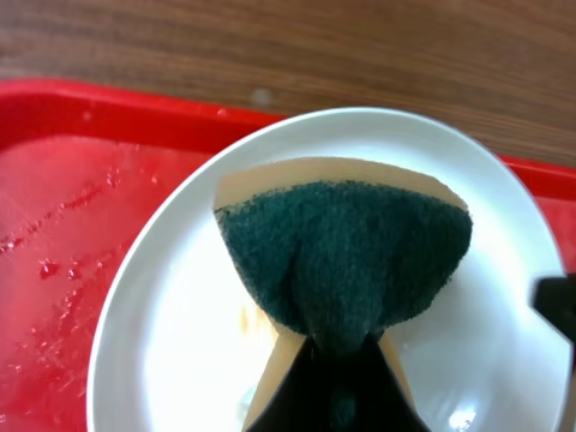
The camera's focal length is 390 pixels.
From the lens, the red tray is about 13.7cm away.
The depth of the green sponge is 7.4cm.
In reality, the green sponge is 4.8cm wide.
